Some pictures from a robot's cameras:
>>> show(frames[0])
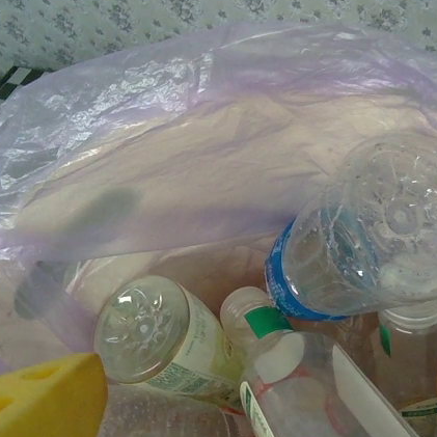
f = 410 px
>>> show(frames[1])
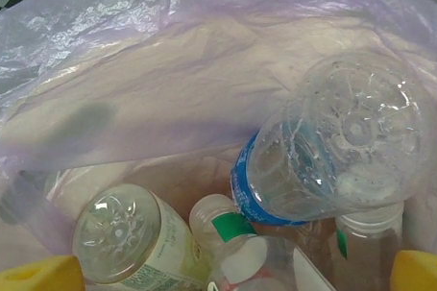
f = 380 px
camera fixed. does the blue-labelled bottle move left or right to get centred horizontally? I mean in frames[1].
Left
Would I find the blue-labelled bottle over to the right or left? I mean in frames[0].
Right
